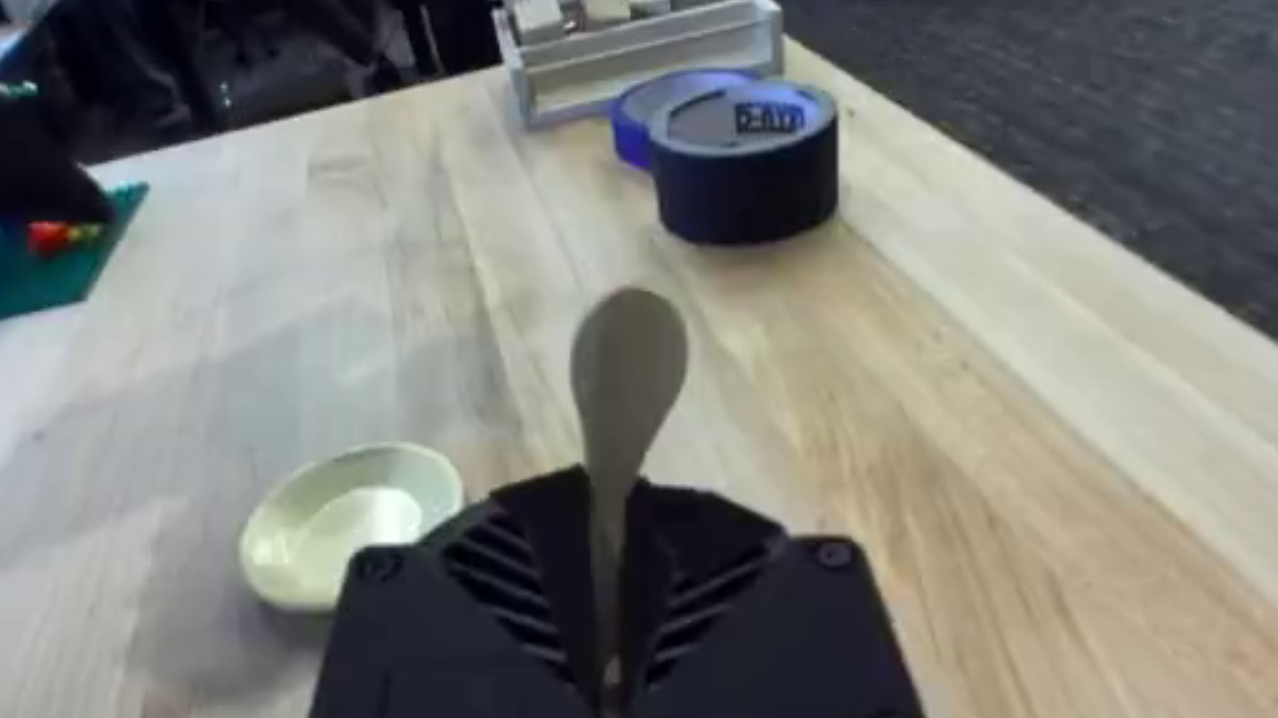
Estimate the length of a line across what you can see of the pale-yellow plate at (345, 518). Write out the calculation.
Real size ≈ 7.7 cm
Opposite edges: (252, 587), (429, 450)
Apparent size = sqrt((429 - 252)^2 + (587 - 450)^2) = 224 px
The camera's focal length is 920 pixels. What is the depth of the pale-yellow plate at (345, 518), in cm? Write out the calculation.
Distance = focal length * real size / apparent size = 920 * 7.7 / 224 = 31.6 cm
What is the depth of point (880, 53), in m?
2.978
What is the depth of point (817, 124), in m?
0.430
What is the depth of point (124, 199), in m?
0.631
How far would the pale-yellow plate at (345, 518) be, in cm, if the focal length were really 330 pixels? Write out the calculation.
Distance = focal length * real size / apparent size = 330 * 7.7 / 224 = 11.3 cm
